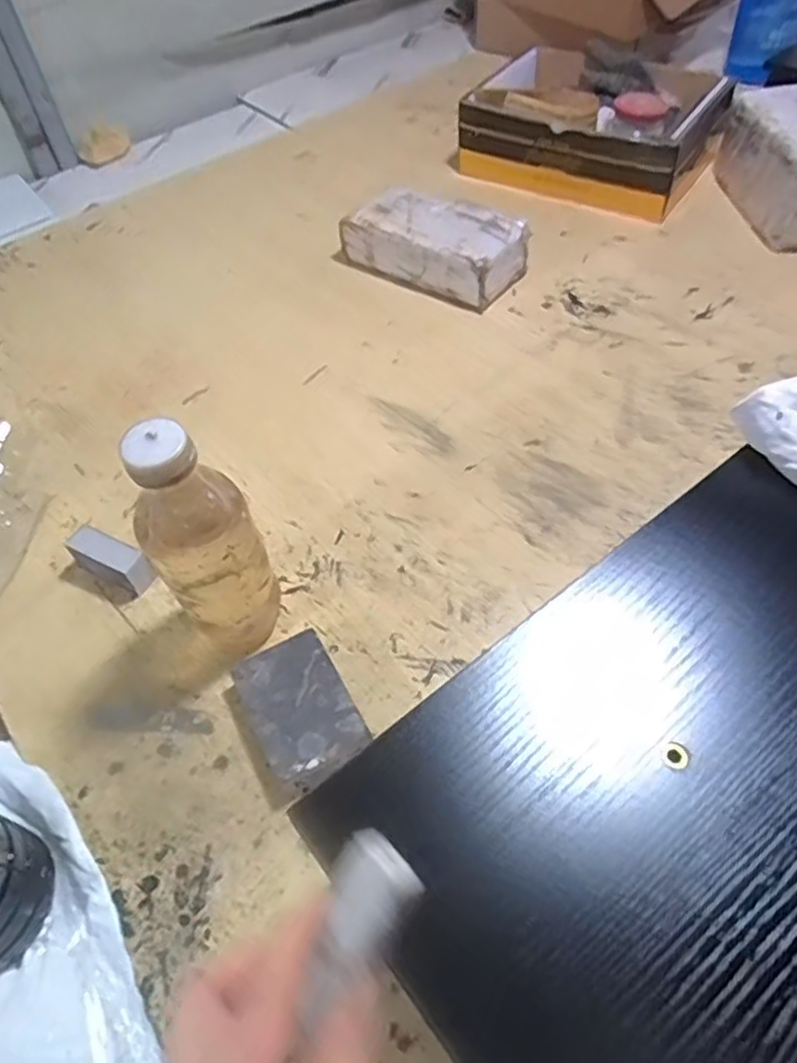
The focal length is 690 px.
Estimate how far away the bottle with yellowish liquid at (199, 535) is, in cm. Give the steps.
Edge pixels: (130, 428), (269, 638)
Physical size ≈ 17.0 cm
Size in the image = √((269 - 130)² + (638 - 428)²) = 252 px
Distance from the camera = focal length · physical size / size in the image = 690 · 17.0 / 252 = 46.5 cm
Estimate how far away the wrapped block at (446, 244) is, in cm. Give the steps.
Edge pixels: (345, 216), (522, 277)
Physical size ≈ 22.3 cm
Size in the image = √((522 - 345)² + (277 - 216)²) = 187 px
Distance from the camera = focal length · physical size / size in the image = 690 · 22.3 / 187 = 82.3 cm
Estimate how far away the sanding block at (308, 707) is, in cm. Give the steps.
Edge pixels: (256, 654), (324, 782)
Physical size ≈ 10.3 cm
Size in the image = √((324 - 256)² + (782 - 654)²) = 145 px
Distance from the camera = focal length · physical size / size in the image = 690 · 10.3 / 145 = 49.0 cm
